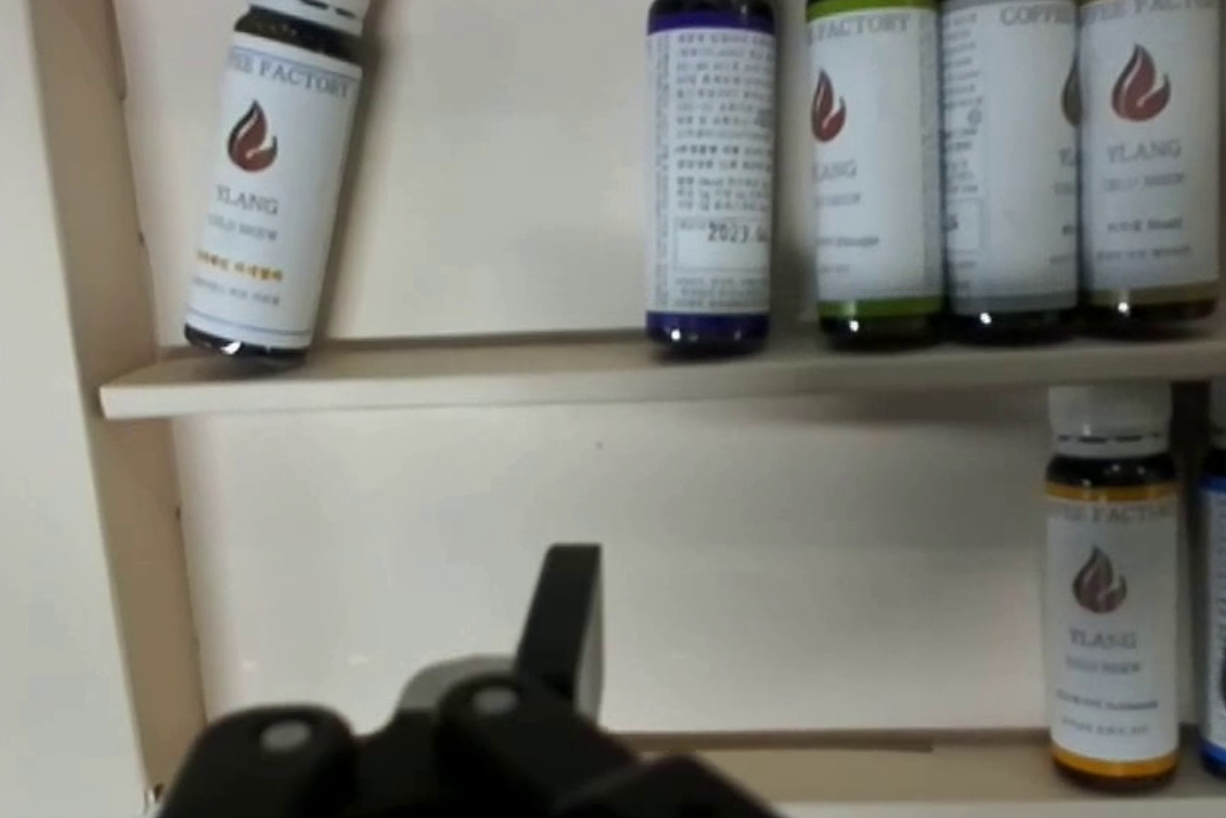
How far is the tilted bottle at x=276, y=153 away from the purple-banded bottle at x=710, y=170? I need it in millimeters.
80
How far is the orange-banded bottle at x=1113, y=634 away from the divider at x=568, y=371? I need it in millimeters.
113
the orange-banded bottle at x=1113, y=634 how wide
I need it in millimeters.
25
